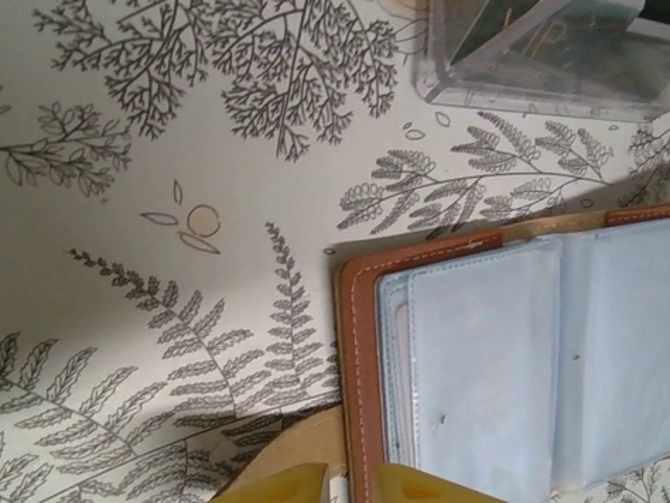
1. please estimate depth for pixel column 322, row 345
Around 146 millimeters
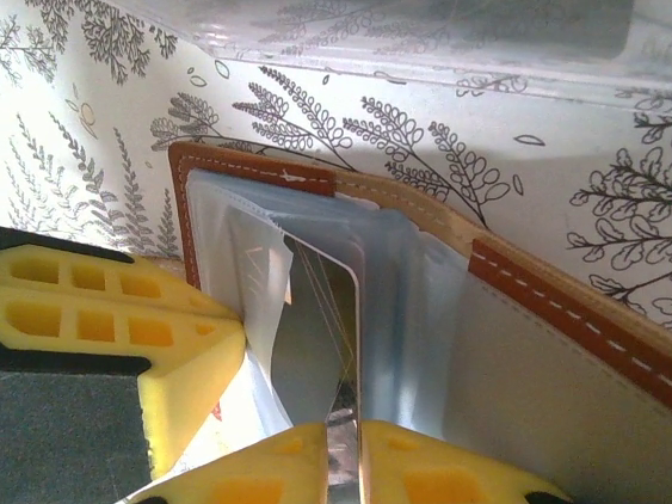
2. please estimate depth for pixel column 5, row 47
Around 178 millimeters
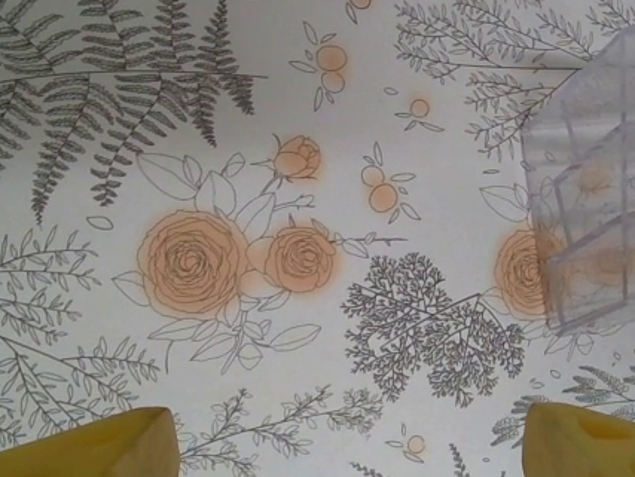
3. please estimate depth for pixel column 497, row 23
Around 256 millimeters
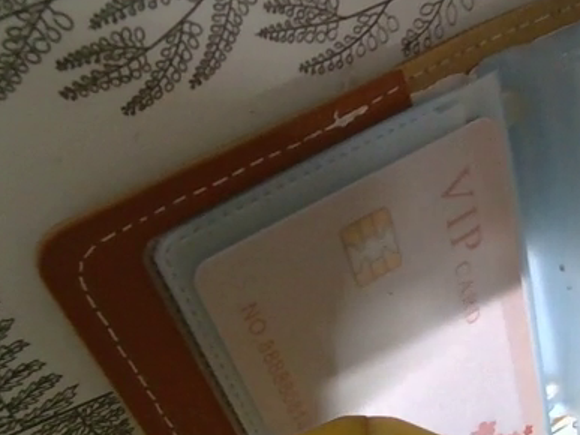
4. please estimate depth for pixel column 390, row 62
Around 93 millimeters
